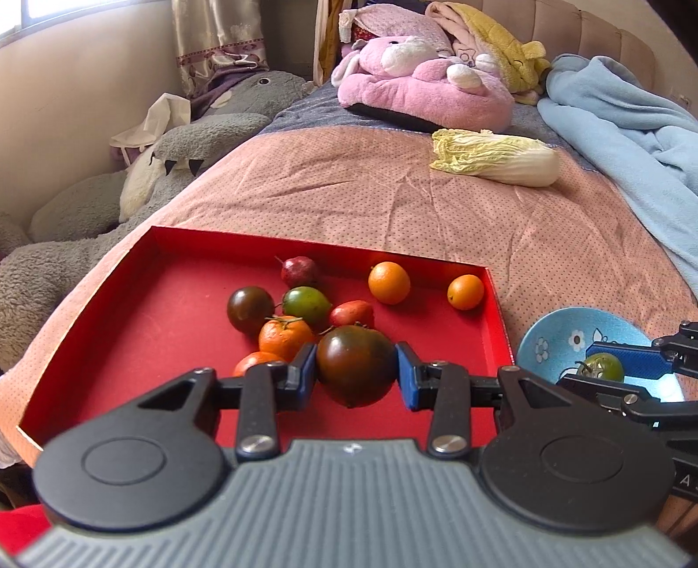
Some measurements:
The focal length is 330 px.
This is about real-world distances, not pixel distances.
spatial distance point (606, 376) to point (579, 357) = 14.6 centimeters
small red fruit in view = Yes
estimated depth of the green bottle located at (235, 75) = Not in this picture
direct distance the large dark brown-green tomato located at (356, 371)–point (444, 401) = 5.3 centimeters
